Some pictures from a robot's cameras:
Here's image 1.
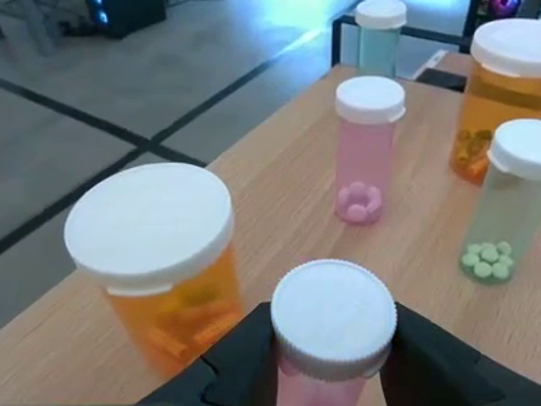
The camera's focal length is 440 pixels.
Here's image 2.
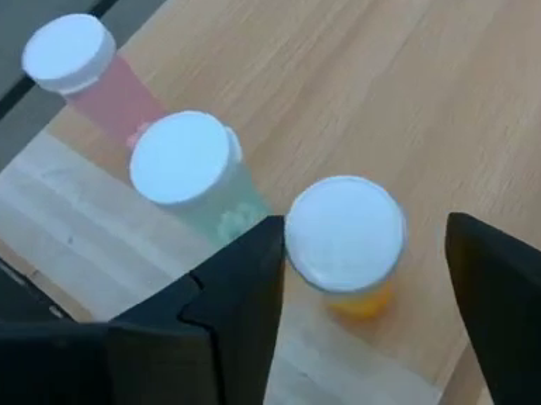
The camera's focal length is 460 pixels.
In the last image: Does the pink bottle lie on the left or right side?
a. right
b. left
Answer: b. left
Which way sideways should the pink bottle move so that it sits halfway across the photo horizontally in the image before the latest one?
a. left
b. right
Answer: a. left
